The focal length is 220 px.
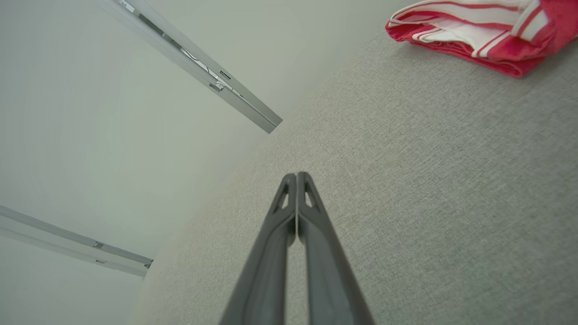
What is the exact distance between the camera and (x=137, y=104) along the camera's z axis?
2.303 ft

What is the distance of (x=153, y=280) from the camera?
51.7 centimetres

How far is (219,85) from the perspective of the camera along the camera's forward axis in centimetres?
69.4

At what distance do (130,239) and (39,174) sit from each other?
453 mm

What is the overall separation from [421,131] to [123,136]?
0.889m

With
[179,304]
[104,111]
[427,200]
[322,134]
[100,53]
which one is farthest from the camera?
[104,111]

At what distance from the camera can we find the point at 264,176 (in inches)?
14.29

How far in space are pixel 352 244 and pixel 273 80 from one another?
61.8 cm

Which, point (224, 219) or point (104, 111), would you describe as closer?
point (224, 219)

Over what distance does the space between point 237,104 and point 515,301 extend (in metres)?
0.737

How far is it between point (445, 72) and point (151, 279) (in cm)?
69.9

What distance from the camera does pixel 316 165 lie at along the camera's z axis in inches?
10.87

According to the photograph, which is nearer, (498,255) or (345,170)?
(498,255)

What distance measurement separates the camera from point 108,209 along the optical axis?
0.937 metres

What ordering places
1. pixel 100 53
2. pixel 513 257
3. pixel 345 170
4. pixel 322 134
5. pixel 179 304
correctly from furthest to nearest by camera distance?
pixel 100 53 > pixel 179 304 > pixel 322 134 > pixel 345 170 > pixel 513 257

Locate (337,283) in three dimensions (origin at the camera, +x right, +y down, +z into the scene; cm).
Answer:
(1.3, 3.1, 5.7)

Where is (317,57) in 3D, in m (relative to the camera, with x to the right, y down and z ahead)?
(0.088, -0.316, 0.674)

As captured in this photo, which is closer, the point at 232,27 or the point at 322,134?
the point at 322,134

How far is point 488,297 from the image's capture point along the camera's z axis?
4.65 inches

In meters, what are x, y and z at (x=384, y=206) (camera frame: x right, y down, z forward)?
(0.081, 0.038, 0.186)

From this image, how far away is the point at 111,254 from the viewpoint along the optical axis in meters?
1.055

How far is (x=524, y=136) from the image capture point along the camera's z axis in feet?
0.457

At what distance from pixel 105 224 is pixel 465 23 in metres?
1.333
